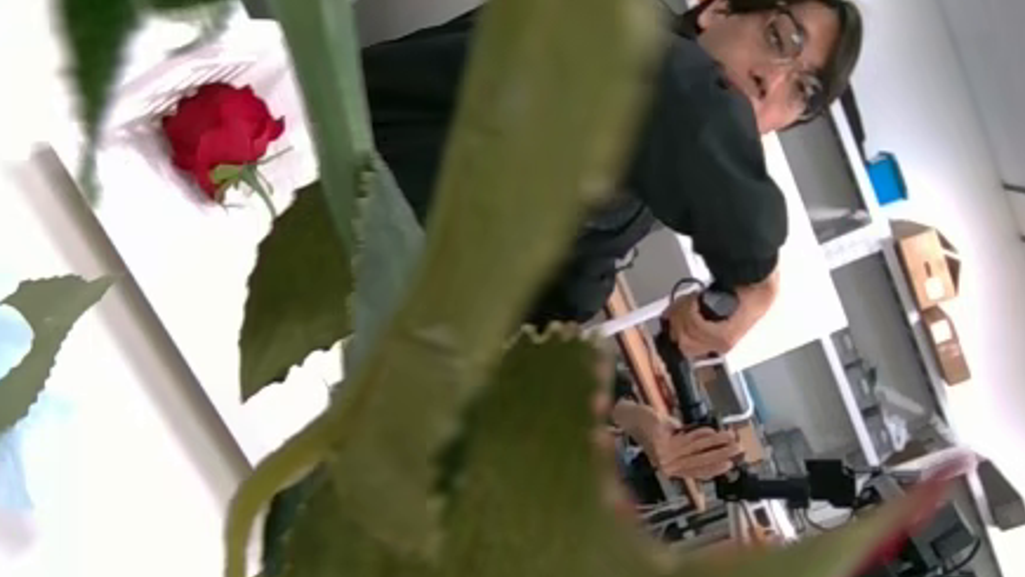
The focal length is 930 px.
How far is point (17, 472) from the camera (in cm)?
40.7
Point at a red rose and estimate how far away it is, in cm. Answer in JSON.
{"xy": [203, 133], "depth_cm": 68.4}
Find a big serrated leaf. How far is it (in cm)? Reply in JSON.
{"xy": [50, 309], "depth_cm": 38.7}
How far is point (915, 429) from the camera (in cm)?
510.1
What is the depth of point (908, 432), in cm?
510.3
